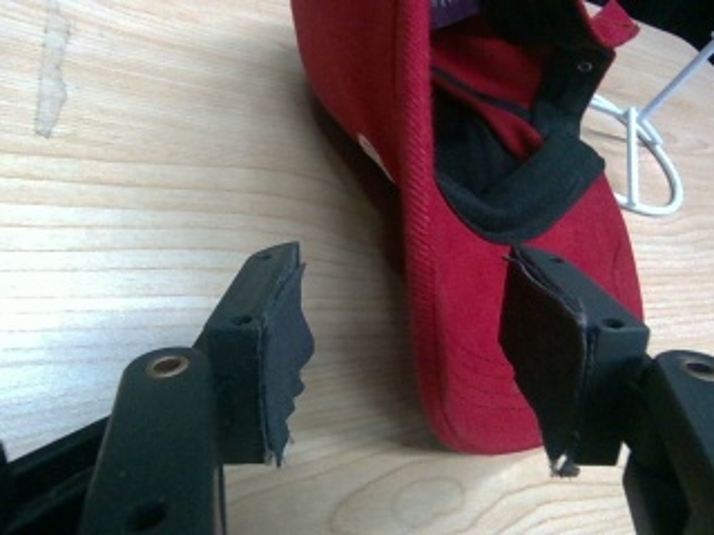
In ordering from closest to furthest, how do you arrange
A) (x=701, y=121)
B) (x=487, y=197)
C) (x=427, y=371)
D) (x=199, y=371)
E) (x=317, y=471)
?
(x=199, y=371) < (x=427, y=371) < (x=317, y=471) < (x=487, y=197) < (x=701, y=121)

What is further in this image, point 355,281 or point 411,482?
point 355,281

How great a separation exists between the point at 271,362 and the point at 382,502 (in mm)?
79

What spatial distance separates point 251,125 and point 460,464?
0.156 m

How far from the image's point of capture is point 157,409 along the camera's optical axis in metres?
0.062

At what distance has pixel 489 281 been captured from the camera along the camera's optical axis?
19.2 centimetres

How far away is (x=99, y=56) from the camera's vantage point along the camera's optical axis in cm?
19.6

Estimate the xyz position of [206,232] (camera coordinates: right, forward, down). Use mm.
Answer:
(-52, 166, -12)

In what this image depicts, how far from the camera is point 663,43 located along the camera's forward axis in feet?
1.966

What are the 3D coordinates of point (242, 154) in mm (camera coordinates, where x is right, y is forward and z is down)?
(-46, 195, -46)

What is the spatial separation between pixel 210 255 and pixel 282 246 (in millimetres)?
64

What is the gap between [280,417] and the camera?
8.5cm

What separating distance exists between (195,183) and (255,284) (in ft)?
0.339

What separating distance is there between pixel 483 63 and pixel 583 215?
0.335ft

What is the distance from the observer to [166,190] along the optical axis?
0.170 metres

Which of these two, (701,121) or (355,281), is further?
(701,121)

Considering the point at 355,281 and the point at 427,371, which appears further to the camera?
the point at 355,281

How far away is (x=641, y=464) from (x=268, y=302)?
6.2 centimetres

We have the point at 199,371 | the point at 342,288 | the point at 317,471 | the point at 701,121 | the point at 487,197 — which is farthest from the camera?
the point at 701,121

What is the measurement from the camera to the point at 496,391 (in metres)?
0.164

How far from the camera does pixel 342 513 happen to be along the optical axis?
0.130 meters

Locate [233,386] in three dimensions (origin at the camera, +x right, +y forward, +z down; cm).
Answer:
(-2.0, 7.6, 1.9)

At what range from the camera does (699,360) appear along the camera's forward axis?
0.069m
